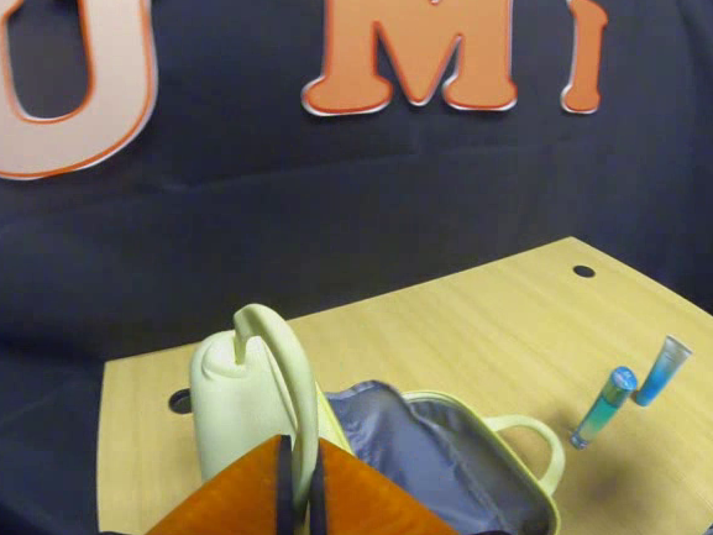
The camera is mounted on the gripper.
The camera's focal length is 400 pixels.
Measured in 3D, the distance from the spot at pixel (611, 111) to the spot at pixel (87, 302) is 0.965 meters.
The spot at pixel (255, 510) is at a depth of 0.078 meters.
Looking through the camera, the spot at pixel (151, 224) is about 0.437 meters away.
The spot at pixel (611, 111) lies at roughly 0.596 meters from the camera.
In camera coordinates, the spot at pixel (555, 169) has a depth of 0.666 meters.
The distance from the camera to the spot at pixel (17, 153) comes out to 0.307 meters.
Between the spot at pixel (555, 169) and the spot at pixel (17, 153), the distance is 0.841 meters.
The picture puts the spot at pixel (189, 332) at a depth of 0.532 meters.
